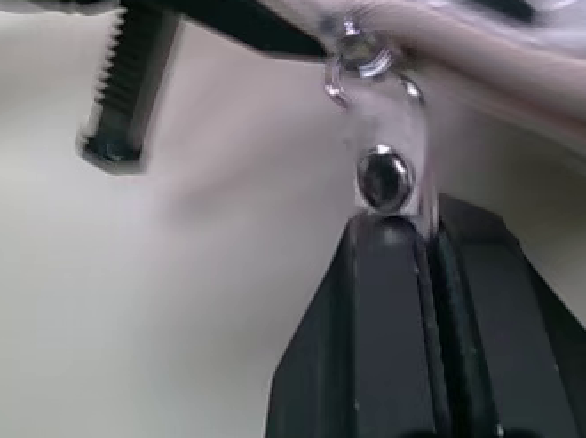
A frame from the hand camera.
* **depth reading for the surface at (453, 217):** 7.9 centimeters.
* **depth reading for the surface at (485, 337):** 6.4 centimeters.
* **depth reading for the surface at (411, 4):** 8.4 centimeters.
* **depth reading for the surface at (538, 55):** 7.3 centimeters.
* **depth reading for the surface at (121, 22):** 13.9 centimeters.
